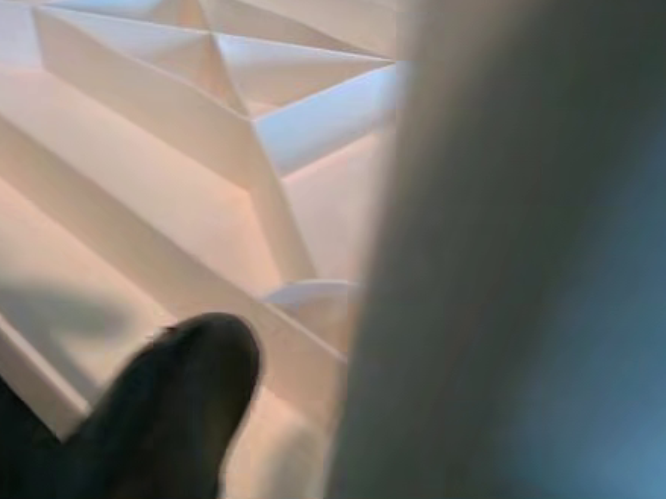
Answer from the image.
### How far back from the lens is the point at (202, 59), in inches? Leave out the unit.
10.5

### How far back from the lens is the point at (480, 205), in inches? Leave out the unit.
2.5

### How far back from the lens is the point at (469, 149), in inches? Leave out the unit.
2.6

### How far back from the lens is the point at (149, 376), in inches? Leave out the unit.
2.9

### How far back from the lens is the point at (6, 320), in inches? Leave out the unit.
5.9

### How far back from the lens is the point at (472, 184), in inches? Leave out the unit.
2.6

